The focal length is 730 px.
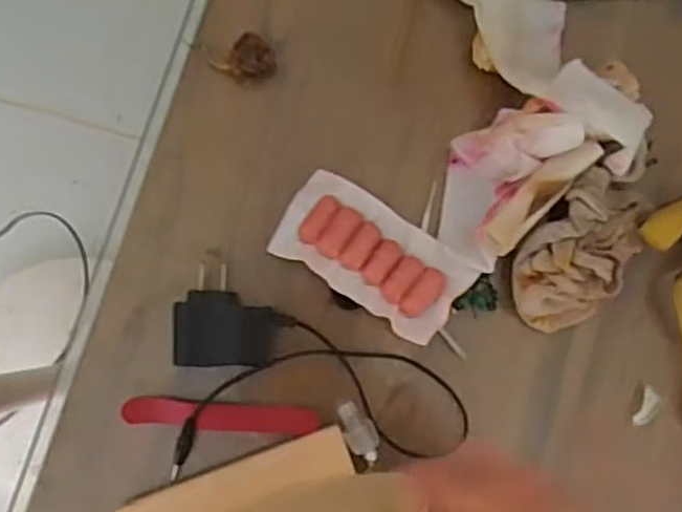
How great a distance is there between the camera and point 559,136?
41.2cm

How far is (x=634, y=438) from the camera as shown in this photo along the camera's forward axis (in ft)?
1.50

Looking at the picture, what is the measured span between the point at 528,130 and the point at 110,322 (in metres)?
0.27

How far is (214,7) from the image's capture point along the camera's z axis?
1.533ft

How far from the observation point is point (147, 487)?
0.43 m

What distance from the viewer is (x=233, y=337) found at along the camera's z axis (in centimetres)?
43.4

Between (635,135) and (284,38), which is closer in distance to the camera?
(635,135)

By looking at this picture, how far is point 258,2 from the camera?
0.47 meters

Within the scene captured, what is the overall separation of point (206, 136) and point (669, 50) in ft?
1.05

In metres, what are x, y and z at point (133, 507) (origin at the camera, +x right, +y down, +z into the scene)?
(-0.121, 0.147, 0.430)

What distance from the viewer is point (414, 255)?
450 millimetres

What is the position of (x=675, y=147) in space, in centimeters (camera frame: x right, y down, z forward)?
(22.6, -7.3, 48.1)

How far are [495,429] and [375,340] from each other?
3.72 inches

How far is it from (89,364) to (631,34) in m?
0.41

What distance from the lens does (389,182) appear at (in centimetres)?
47.5

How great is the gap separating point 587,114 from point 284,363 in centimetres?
23.7

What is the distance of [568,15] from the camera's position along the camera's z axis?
1.580 feet

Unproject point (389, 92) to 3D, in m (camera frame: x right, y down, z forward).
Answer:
(0.032, -0.107, 0.475)

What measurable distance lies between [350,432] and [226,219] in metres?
0.15

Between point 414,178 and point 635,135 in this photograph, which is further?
point 414,178
